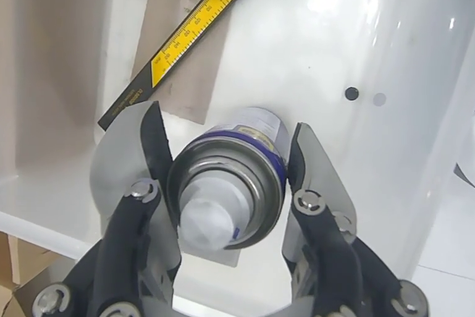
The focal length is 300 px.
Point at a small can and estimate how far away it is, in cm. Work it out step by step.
Position in the image: (226, 181)
Edges: (169, 172), (285, 184)
Apparent size = √((285 − 169)² + (184 − 172)²) = 117 px
Physical size ≈ 4.3 cm
Distance from the camera = focal length × physical size ÷ apparent size = 300 × 4.3 ÷ 117 = 11.0 cm
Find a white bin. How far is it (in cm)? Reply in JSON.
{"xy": [394, 5], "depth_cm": 16.2}
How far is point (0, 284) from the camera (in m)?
0.185
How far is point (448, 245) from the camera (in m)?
0.856
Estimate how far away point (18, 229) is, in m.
0.128
